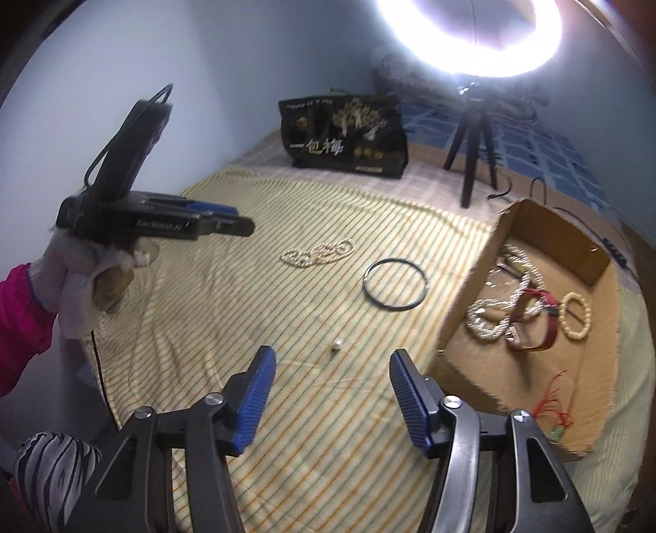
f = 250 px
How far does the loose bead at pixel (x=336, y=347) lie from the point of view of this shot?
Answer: roughly 22.7 cm
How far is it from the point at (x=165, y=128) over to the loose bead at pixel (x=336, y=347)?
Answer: roughly 56.4 cm
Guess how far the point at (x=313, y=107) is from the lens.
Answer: roughly 37.6 cm
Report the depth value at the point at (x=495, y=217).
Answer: roughly 32.1 cm
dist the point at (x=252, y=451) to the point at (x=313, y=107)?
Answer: roughly 50.8 cm
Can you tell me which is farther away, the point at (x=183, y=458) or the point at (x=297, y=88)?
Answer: the point at (x=297, y=88)
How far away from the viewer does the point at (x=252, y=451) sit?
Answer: roughly 17.6 cm
